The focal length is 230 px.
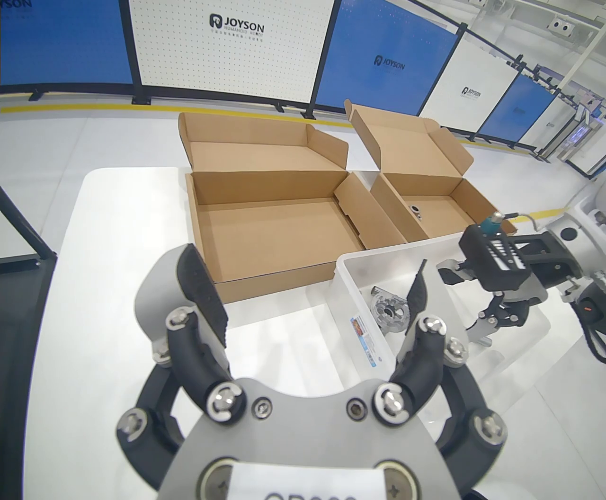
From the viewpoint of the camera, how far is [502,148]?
314.8 cm

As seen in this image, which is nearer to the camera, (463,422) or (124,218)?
(463,422)

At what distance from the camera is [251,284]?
31.2 cm

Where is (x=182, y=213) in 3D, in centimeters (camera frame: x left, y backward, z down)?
(21.2, -41.7, -6.9)

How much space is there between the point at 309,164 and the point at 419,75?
2.453 metres

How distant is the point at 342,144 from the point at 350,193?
0.455ft

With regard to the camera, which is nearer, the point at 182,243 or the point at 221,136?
the point at 182,243

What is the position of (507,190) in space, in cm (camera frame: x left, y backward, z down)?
(-217.0, -220.8, -62.4)

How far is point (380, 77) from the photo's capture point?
2.040 m

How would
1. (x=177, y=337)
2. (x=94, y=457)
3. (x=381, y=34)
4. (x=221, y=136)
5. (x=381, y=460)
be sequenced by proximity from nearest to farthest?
(x=381, y=460) < (x=177, y=337) < (x=94, y=457) < (x=221, y=136) < (x=381, y=34)

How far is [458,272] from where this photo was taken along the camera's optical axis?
0.315 metres

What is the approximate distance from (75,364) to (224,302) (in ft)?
0.595

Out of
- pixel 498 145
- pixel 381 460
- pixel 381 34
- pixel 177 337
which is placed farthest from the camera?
pixel 498 145

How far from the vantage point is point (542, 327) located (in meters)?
0.426

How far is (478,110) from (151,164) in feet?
11.593

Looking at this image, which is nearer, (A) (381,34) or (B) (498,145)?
(A) (381,34)

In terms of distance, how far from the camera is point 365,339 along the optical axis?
0.266 m

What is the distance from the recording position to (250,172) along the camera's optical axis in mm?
420

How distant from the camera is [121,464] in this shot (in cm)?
20.5

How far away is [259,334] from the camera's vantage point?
313mm

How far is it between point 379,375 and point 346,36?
240.3cm

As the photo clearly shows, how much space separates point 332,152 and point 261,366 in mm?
493

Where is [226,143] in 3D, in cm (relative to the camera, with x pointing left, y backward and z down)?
(17.7, -55.7, -26.8)
